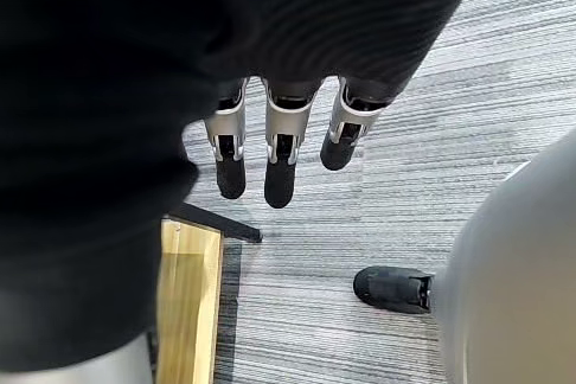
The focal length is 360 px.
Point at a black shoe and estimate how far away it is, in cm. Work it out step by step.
Location: (398, 289)
Opposite edges: (389, 309), (395, 267)
Size in the image = √((395 - 389)² + (309 - 267)²) = 42 px
True size ≈ 6.2 cm
Depth = focal length · true size / size in the image = 360 · 6.2 / 42 = 53.1 cm
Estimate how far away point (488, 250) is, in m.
0.148
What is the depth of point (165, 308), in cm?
58.2
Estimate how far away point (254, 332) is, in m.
0.633
